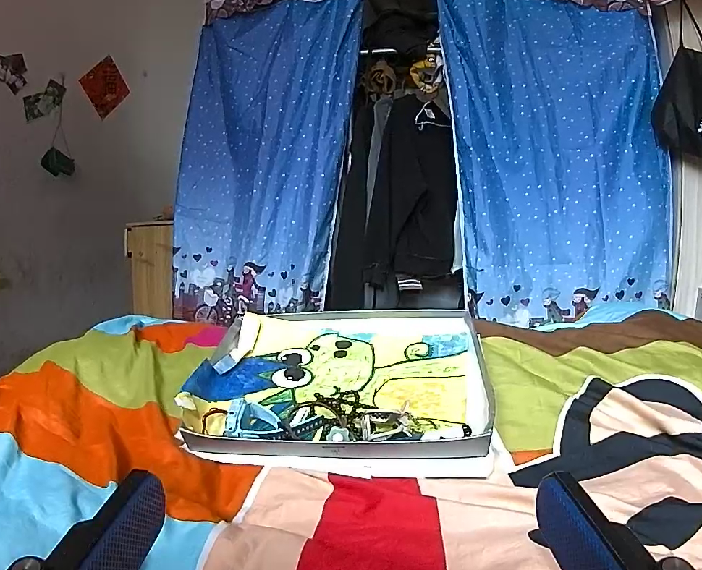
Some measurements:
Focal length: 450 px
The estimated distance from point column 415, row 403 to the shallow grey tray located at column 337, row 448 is 12.1 centimeters.
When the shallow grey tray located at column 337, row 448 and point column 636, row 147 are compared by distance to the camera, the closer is the shallow grey tray located at column 337, row 448.
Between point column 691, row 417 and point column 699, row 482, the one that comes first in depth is point column 699, row 482.
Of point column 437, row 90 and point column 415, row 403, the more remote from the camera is point column 437, row 90.
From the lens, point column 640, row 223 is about 106.9 centimeters away.
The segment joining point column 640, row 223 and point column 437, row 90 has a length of 75.5 centimeters.
